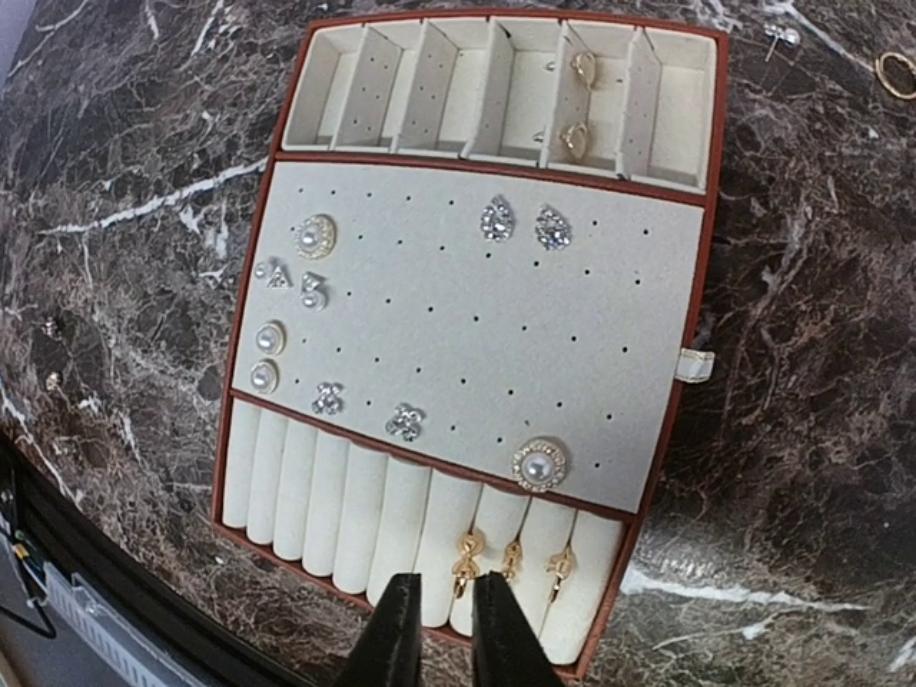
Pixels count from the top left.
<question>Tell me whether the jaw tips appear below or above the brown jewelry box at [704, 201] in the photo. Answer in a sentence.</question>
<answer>In the photo, the jaw tips are below the brown jewelry box at [704, 201].</answer>
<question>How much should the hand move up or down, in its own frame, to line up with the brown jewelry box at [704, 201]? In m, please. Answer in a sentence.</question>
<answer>Moving 0.072m up aligns it.</answer>
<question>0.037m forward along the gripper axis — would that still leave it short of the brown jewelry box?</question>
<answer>Yes</answer>
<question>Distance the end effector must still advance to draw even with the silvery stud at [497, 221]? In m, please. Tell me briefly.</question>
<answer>The silvery stud at [497, 221]: 0.078m.</answer>
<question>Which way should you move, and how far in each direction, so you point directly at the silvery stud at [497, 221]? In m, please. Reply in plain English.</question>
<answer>Needs 0.015m right and 0.060m up to point at the silvery stud at [497, 221].</answer>
